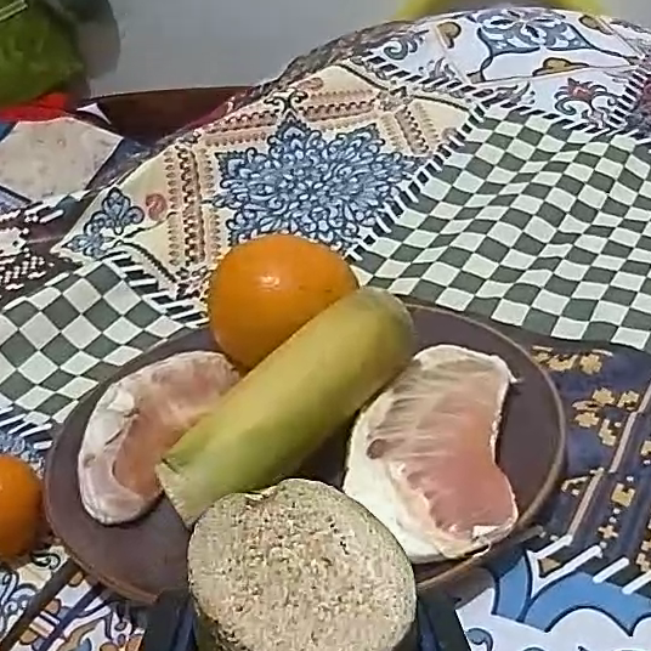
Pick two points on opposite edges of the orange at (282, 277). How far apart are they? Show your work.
True size ~ 6.0 cm
Edges: (211, 331), (325, 246)
Apparent size = sqrt((325 - 211)**2 + (331 - 246)**2) = 142 px
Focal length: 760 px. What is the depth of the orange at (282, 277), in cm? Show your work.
Distance from the camera = focal length * true size / apparent size = 760 * 6.0 / 142 = 32.1 cm
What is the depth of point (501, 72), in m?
0.47
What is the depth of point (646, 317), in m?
0.31
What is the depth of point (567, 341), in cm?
31.1
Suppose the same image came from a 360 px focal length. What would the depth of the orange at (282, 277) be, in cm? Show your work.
Distance from the camera = focal length * true size / apparent size = 360 * 6.0 / 142 = 15.2 cm
